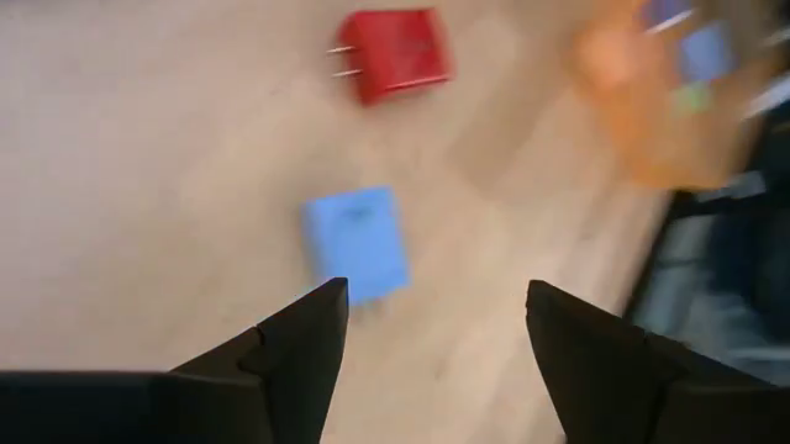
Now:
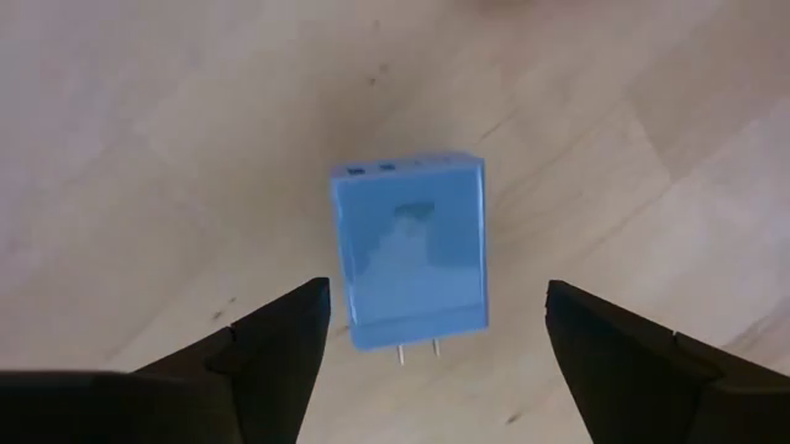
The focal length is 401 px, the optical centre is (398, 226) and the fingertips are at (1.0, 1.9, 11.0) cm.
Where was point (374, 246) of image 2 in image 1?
[341, 239]
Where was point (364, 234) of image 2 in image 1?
[335, 233]
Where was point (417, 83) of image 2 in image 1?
[338, 157]
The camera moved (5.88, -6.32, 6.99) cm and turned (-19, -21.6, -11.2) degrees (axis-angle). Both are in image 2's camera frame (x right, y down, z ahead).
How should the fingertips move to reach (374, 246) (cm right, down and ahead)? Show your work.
In image 1: (341, 239)
Lens distortion: small
Without the rotation = (341, 239) rotated by (19, 21.6, 11.2) degrees = (508, 104)
Parallax in y = 104 - 246 = -142 px
Pixels from centre = 104 - 226 = -122 px
Depth = (focal length · move down - pixels from centre · move ahead) / parallax = (401 · (-6.32) - (-122) · 6.99) / (-142) = (-2534.32 - (-852.78)) / (-142) = -1681.54 / (-142) = 11.8 cm
Right of the camera = (x - centre x) · depth / focal length = (374 - 398) · 11.8 / 401 = -0.7 cm
Down from the camera = (y - centre y) · depth / focal length = (246 - 226) · 11.8 / 401 = 0.6 cm
Offset = (right, down, depth) - fingertips = (-0.7, 0.6, 11.8) - (1.0, 1.9, 11.0) = (-1.7, -1.3, 0.8) cm
Between the fingers? maybe
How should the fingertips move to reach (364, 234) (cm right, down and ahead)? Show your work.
In image 1: (335, 233)
Lens distortion: small
Without the rotation = (335, 233) rotated by (19, 21.6, 11.2) degrees = (503, 96)
Parallax in x = 503 - 364 = 139 px
Pixels from centre = 503 - 398 = 105 px
Depth = (focal length · move right - pixels from centre · move ahead) / parallax = (401 · 5.88 - 105 · 6.99) / 139 = (2357.88 - 733.95) / 139 = 1623.93 / 139 = 11.7 cm
Right of the camera = (x - centre x) · depth / focal length = (364 - 398) · 11.7 / 401 = -1.0 cm
Down from the camera = (y - centre y) · depth / focal length = (234 - 226) · 11.7 / 401 = 0.2 cm
Offset = (right, down, depth) - fingertips = (-1.0, 0.2, 11.7) - (1.0, 1.9, 11.0) = (-2.0, -1.7, 0.7) cm
Between the fingers? maybe
